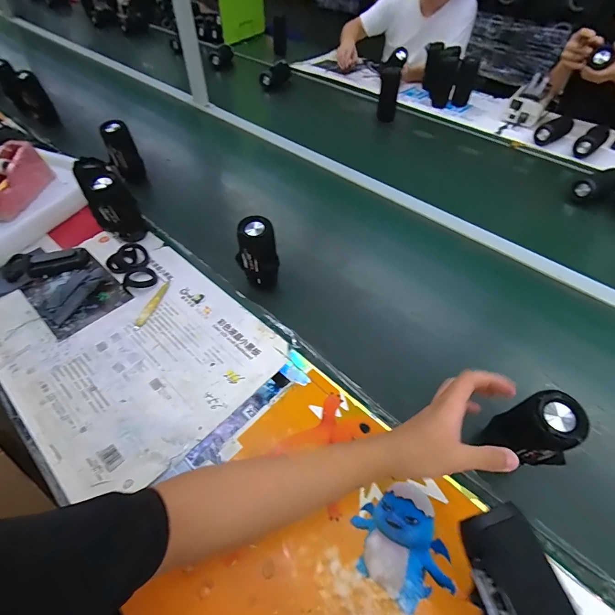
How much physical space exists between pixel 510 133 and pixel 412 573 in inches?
53.68

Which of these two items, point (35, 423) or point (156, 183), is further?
point (156, 183)

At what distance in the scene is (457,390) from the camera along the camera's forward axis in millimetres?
373

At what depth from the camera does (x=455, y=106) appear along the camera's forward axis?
1339 mm

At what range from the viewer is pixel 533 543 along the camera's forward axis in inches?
11.71

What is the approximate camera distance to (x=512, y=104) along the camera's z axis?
120.6 centimetres

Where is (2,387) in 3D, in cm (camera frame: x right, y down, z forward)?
(-48.8, 12.8, 54.2)

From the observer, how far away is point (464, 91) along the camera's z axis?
1.31 meters

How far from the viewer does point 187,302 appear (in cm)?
65.6

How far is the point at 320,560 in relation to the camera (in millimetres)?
408

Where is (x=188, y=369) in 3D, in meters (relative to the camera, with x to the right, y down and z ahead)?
(-0.198, 0.104, 0.564)

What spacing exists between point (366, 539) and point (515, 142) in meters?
1.28

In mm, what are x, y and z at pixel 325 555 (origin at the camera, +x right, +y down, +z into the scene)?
(21, 301, 411)

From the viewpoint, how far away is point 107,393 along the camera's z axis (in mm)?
543

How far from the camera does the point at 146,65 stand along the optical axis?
6.241 ft

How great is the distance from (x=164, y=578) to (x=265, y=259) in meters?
0.49

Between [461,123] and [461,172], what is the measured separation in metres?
0.18

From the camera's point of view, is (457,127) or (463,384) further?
(457,127)

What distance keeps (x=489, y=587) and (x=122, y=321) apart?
63.8 centimetres

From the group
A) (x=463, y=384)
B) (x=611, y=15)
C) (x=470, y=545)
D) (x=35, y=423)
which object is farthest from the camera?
(x=611, y=15)

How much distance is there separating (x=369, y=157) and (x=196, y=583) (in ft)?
4.59

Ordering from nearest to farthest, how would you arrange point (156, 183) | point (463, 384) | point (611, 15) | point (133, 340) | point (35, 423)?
1. point (463, 384)
2. point (35, 423)
3. point (133, 340)
4. point (156, 183)
5. point (611, 15)

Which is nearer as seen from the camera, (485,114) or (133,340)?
(133,340)
